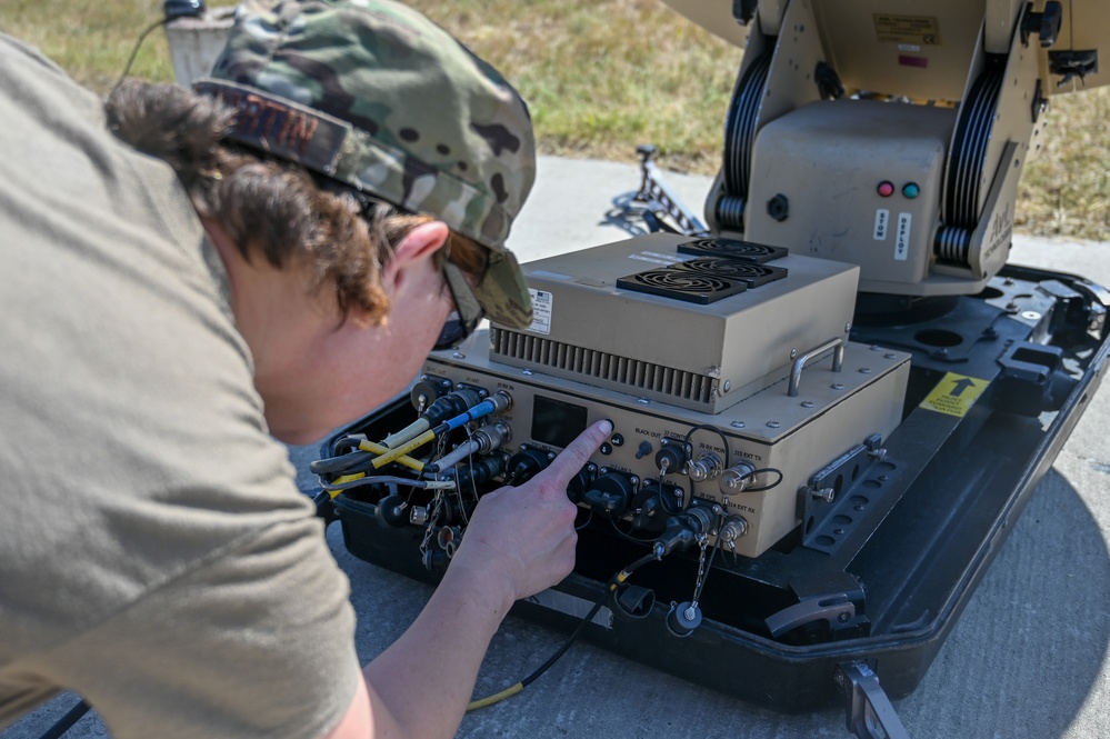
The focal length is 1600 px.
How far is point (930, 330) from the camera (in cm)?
206.5
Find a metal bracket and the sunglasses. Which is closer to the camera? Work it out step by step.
Metal bracket: pixel (831, 497), depth ≈ 152.7 cm
Sunglasses: pixel (461, 309), depth ≈ 128.3 cm
Compare the depths: 128.3 < 152.7
Closer: sunglasses
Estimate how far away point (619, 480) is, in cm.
151.3
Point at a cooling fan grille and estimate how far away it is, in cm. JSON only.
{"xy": [732, 249], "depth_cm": 173.2}
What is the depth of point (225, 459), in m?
1.001
